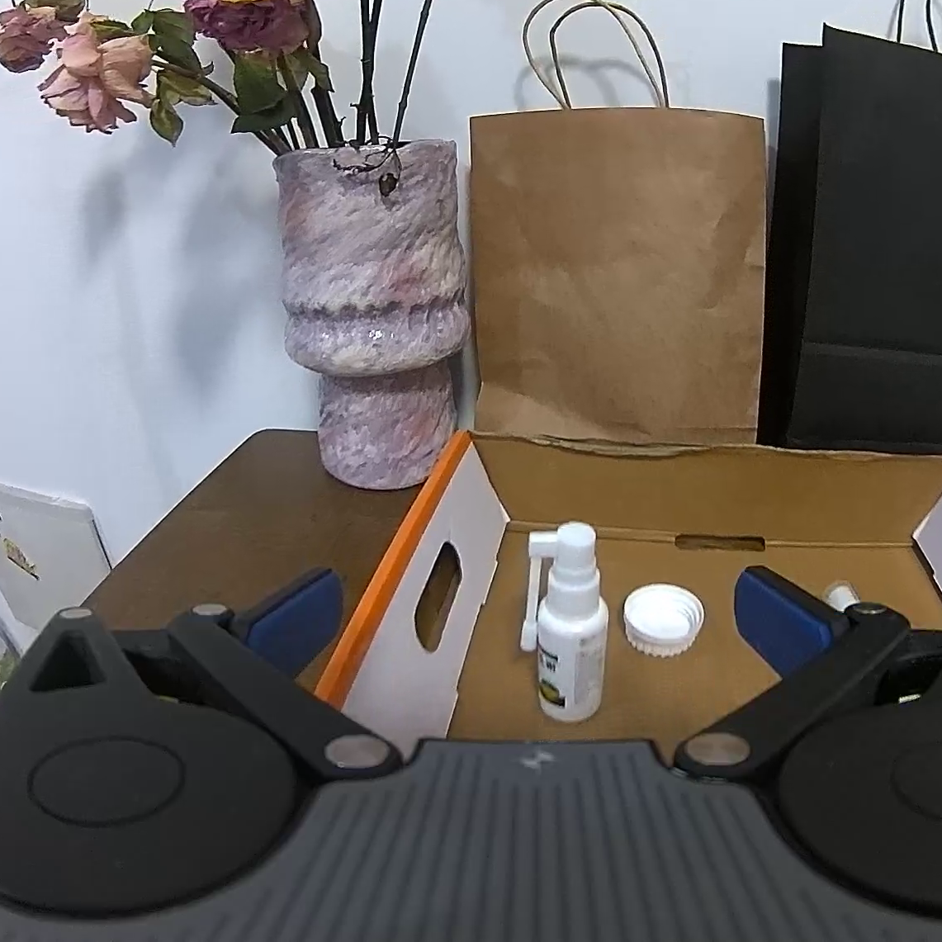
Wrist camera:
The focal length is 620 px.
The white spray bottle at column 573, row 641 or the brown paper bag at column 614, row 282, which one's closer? white spray bottle
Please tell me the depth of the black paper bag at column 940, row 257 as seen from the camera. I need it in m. 0.324
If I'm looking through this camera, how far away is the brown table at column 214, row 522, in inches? 15.6
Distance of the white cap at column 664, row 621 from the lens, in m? 0.299
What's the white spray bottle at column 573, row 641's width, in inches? 1.3
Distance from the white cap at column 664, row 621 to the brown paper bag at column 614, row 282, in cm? 22.2
